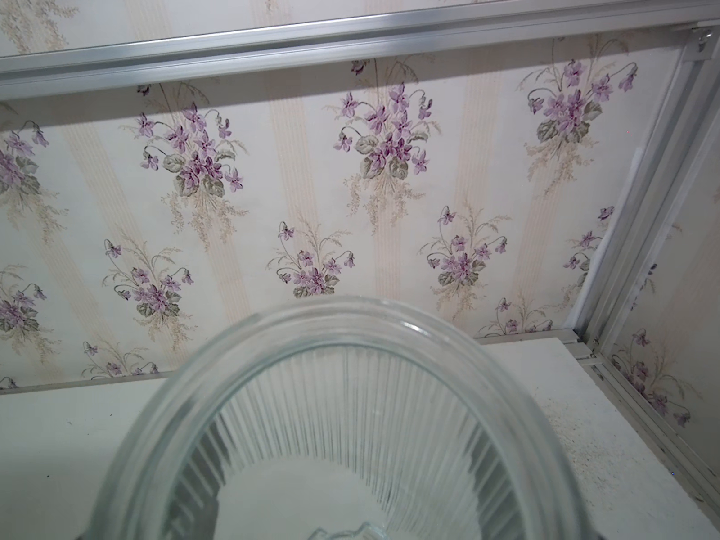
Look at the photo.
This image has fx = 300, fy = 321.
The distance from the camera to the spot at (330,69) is 13.1 in.
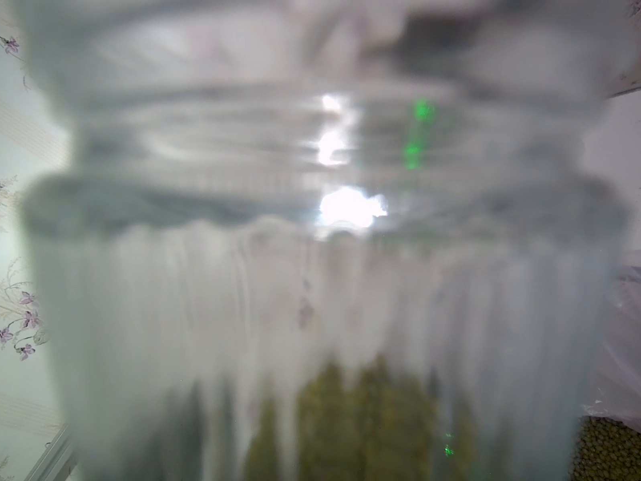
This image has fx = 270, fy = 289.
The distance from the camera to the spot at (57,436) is 17.7 in.
